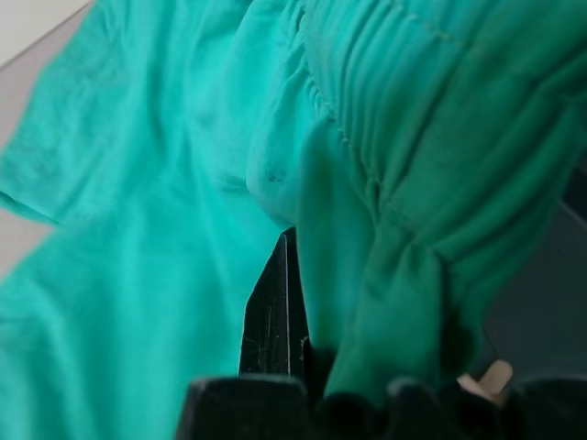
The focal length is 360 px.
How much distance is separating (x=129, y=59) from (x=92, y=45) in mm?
46

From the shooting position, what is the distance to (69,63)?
0.892 ft

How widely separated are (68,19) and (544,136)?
0.339m

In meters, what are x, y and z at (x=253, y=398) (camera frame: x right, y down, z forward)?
(-0.005, 0.025, 0.051)

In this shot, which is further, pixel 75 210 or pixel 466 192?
pixel 75 210

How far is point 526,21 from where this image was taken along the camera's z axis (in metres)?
0.106

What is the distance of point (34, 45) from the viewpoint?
28.9 cm

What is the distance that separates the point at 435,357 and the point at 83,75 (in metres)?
0.297

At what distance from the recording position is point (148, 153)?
0.720 feet

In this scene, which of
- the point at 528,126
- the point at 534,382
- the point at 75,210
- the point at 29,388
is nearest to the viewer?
the point at 534,382

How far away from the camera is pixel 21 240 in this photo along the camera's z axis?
22.3cm

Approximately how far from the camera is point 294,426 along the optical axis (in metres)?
0.049

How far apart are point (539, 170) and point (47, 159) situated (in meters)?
0.284

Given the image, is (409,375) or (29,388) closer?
(409,375)

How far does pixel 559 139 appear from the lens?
0.107 meters

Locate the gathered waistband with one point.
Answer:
(403,183)

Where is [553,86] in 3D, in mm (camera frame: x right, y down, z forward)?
(76, -39, 105)

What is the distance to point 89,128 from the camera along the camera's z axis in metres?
0.250
